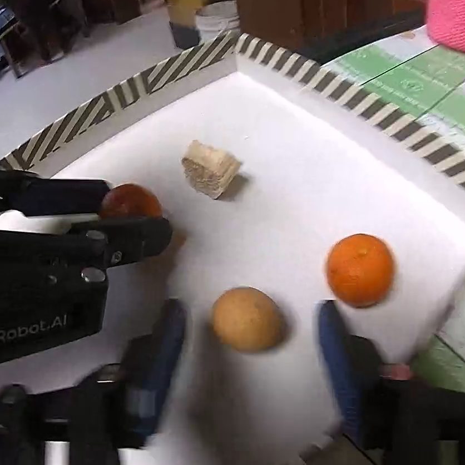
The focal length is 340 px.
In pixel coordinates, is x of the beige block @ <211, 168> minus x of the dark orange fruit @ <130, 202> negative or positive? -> positive
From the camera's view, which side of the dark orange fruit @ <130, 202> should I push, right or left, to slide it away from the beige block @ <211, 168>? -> right
